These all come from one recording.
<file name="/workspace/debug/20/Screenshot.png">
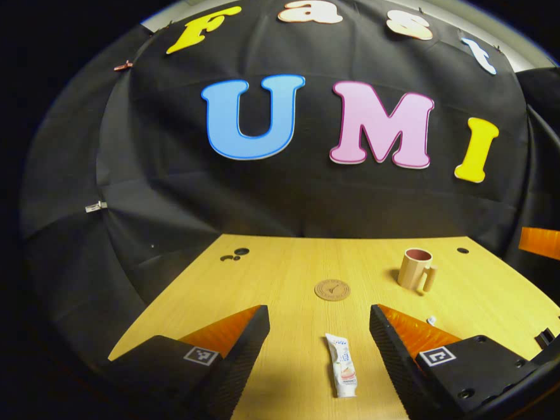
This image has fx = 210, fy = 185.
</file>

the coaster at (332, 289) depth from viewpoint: 447 mm.
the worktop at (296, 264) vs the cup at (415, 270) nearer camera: The cup.
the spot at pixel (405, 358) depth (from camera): 57 mm.
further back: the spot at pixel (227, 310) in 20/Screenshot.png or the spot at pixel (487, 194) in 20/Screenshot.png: The spot at pixel (487, 194) in 20/Screenshot.png.
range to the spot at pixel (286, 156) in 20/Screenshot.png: 632 mm.
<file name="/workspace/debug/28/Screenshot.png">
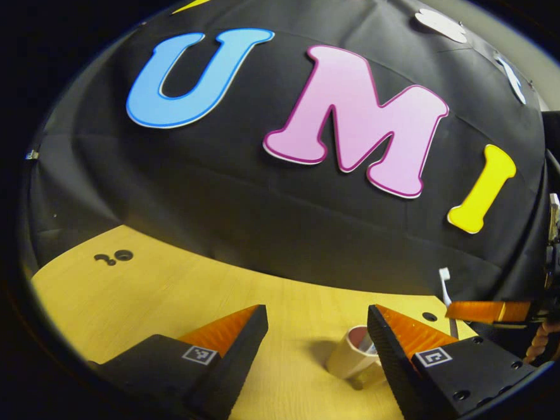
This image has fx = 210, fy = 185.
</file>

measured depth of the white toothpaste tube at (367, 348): 194 mm.
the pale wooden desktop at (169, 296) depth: 323 mm.
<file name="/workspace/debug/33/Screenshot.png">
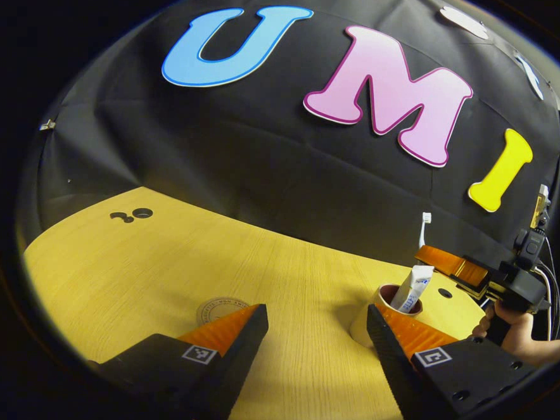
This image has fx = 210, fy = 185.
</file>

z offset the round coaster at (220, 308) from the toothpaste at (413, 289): 65 mm.
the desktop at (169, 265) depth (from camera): 295 mm.
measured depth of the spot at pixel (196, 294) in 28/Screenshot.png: 358 mm.
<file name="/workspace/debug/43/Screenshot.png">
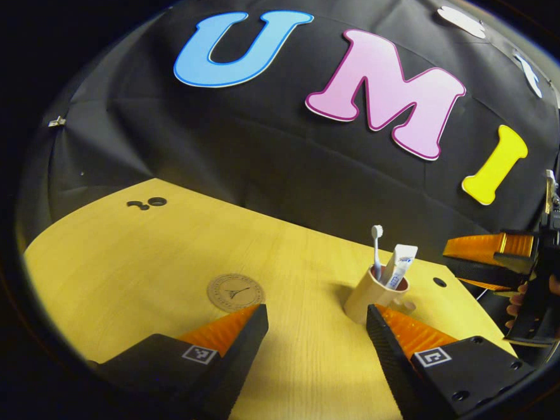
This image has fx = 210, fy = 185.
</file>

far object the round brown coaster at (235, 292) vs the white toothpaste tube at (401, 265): The round brown coaster.
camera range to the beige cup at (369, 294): 240 mm.
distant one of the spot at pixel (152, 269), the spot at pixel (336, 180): The spot at pixel (336, 180).
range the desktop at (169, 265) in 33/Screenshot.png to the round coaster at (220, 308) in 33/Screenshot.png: 124 mm.
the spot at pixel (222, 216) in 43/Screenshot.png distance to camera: 495 mm.
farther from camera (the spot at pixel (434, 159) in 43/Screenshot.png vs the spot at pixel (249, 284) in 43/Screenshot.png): The spot at pixel (434, 159) in 43/Screenshot.png.
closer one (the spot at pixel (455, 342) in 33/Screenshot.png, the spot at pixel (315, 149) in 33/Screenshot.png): The spot at pixel (455, 342) in 33/Screenshot.png.
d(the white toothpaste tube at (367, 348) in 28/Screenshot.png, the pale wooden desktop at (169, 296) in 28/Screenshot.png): 359 mm.
